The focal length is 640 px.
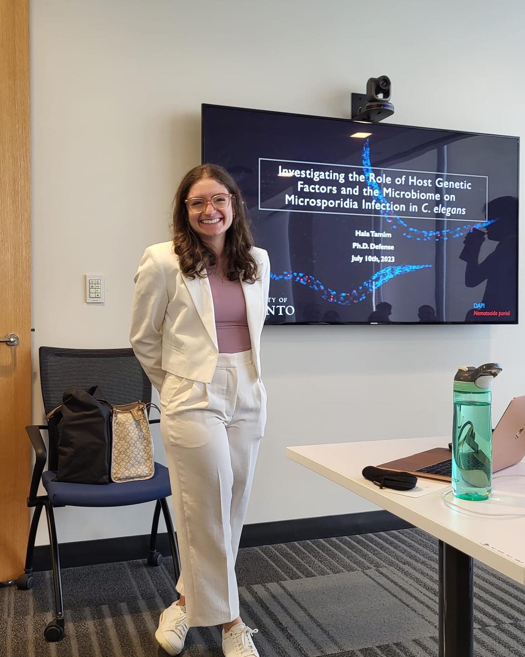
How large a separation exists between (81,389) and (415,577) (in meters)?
1.65

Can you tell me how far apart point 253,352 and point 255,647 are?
100 centimetres

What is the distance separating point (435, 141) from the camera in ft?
11.1

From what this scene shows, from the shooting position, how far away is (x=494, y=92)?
358 cm

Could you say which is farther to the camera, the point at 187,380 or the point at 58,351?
the point at 58,351

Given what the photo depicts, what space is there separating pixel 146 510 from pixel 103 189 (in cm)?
151

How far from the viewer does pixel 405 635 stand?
7.44 ft

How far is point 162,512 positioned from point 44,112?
6.21ft

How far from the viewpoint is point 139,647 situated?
2174 millimetres

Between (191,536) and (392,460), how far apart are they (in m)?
0.78

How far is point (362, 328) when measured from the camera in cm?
336

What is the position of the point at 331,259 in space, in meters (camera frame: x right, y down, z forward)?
(0.34, -0.34, 3.20)

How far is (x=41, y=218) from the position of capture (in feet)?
9.30

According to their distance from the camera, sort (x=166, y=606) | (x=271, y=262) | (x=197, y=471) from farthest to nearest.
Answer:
(x=271, y=262) → (x=166, y=606) → (x=197, y=471)

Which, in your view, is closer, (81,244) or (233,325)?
(233,325)

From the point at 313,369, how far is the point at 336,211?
31.8 inches

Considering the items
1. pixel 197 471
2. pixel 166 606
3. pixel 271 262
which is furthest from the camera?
pixel 271 262

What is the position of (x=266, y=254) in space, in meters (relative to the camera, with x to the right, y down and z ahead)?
(0.01, -0.27, 2.35)

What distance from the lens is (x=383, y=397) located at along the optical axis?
342 centimetres

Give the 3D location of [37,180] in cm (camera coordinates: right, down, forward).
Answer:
(-99, -65, 282)

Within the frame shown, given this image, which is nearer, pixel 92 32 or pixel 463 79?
pixel 92 32

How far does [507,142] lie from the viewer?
3.49 meters

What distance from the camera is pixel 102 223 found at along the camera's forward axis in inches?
115
